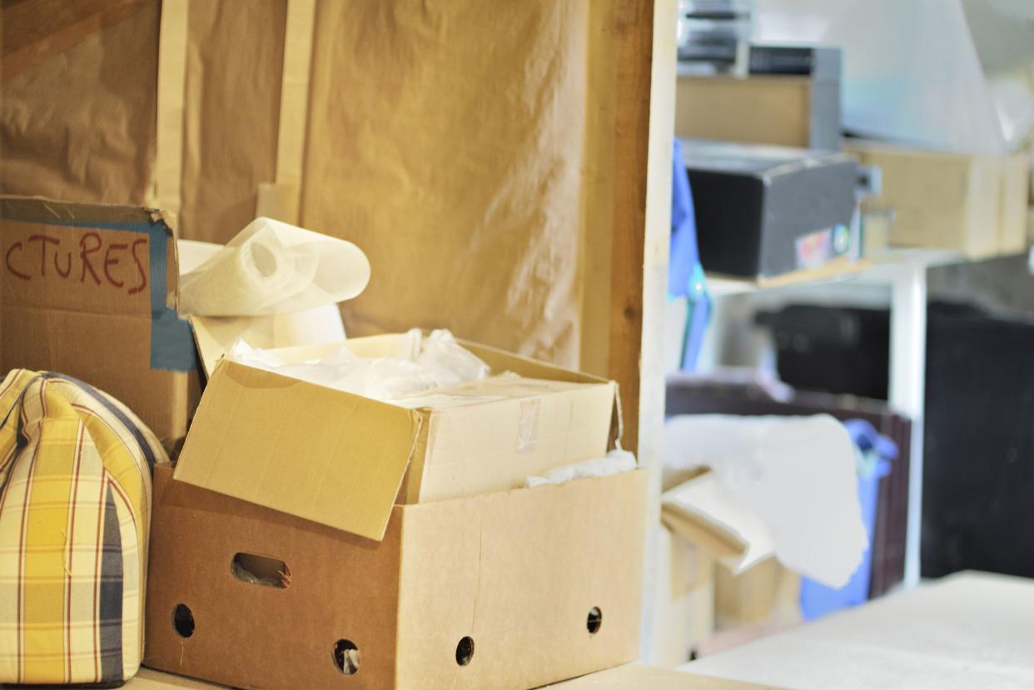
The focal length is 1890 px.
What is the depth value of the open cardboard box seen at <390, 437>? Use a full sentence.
The camera sees the open cardboard box seen at <390, 437> at a depth of 1.83 m.
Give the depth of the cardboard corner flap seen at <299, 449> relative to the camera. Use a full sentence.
The cardboard corner flap seen at <299, 449> has a depth from the camera of 1.86 m.
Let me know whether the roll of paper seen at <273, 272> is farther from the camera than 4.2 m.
nope
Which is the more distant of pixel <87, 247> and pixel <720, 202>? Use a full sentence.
Looking at pixel <87, 247> and pixel <720, 202>, the one further back is pixel <720, 202>.
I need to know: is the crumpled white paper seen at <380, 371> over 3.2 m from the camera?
nope
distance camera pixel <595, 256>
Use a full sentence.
Looking through the camera, pixel <595, 256> is about 2.26 m away.
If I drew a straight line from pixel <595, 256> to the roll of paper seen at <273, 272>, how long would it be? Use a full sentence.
The distance from pixel <595, 256> to the roll of paper seen at <273, 272> is 0.42 m.
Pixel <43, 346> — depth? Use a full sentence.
As far as I can tell, pixel <43, 346> is 2.06 m from the camera.
